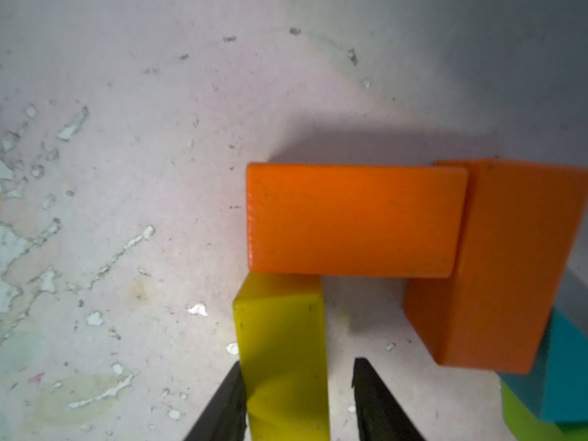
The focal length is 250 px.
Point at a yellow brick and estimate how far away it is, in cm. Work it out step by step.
Position in the image: (283, 344)
Opposite edges: (240, 359), (325, 355)
Span in pixels = sqrt((325 - 240)^2 + (359 - 355)^2) = 85 px
Real span ≈ 2.7 cm
Distance = focal length * real span / span in pixels = 250 * 2.7 / 85 = 7.9 cm
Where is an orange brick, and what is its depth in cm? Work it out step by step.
Position in the image: (352, 221)
Opposite edges: (247, 219), (461, 222)
Span in pixels = sqrt((461 - 247)^2 + (222 - 219)^2) = 214 px
Real span ≈ 6.0 cm
Distance = focal length * real span / span in pixels = 250 * 6.0 / 214 = 7.0 cm
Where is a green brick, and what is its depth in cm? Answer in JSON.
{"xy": [524, 420], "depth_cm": 10.1}
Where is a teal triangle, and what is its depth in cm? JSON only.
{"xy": [581, 374], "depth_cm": 7.8}
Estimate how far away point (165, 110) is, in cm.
9.2
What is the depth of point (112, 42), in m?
0.088
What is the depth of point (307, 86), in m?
0.089
